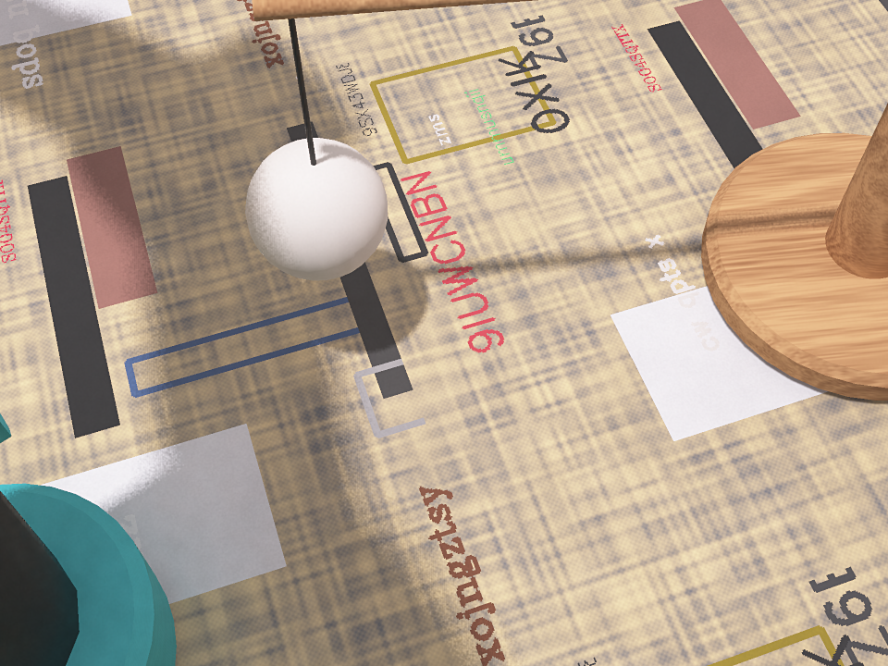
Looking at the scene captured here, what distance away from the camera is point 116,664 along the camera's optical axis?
0.269 metres

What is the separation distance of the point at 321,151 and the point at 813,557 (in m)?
0.179

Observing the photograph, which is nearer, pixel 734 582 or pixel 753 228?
pixel 734 582

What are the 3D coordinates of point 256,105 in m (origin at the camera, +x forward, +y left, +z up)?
(0.412, 0.069, 0.083)

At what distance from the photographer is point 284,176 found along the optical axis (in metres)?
0.298

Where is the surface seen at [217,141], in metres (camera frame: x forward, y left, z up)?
(0.403, 0.081, 0.069)

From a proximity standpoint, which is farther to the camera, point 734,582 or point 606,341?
point 606,341

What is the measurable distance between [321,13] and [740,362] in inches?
6.99

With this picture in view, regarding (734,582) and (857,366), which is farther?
(857,366)

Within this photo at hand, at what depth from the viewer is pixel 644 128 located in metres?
0.405

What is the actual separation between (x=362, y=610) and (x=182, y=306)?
0.119 metres

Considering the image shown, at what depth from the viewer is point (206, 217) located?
384 millimetres

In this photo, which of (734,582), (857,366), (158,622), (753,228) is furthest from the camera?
(753,228)

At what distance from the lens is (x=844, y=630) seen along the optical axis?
0.308 m

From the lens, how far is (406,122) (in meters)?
0.407

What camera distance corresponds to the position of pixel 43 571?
0.252 m

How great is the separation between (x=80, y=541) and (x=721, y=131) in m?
0.259

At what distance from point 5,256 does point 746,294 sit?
0.244m

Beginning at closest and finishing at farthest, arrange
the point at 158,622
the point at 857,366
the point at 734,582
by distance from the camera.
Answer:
the point at 158,622
the point at 734,582
the point at 857,366

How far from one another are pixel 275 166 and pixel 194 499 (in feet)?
0.334

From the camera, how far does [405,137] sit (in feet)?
1.323

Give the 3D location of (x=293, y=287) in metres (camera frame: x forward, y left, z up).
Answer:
(0.369, 0.050, 0.015)

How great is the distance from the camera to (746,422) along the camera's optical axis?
0.342m
